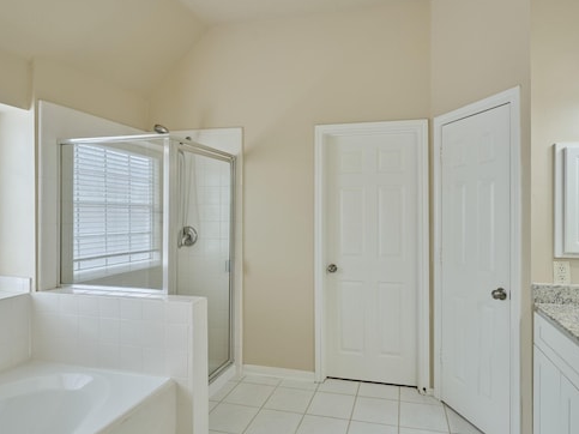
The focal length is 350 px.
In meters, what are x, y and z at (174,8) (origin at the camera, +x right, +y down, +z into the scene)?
(-0.87, -1.59, 2.74)

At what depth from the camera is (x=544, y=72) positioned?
1.71 metres

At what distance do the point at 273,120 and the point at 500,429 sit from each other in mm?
2634

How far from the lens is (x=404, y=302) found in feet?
8.74

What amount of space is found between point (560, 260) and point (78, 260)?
117 inches

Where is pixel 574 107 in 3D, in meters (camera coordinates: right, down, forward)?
(1.50, -0.58, 1.68)

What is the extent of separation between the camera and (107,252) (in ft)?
8.27

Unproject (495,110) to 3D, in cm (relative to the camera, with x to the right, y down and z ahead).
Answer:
(123, -63, 195)

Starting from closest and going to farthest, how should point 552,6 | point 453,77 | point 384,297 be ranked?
point 552,6, point 453,77, point 384,297

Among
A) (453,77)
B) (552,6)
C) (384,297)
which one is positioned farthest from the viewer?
(384,297)

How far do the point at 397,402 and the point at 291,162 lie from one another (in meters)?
1.97

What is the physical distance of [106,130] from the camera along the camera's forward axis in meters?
2.83

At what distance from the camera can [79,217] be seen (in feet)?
8.29

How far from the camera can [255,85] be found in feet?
9.70

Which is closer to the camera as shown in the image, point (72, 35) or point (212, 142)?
point (72, 35)

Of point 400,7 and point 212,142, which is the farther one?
point 212,142

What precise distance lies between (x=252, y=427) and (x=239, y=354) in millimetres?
789

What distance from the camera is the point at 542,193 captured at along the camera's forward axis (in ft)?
5.70

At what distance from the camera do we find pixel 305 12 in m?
2.78

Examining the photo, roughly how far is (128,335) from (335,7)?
2.71m

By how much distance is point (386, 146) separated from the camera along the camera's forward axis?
2683 mm

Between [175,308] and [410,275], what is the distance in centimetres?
169

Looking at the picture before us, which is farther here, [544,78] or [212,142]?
[212,142]
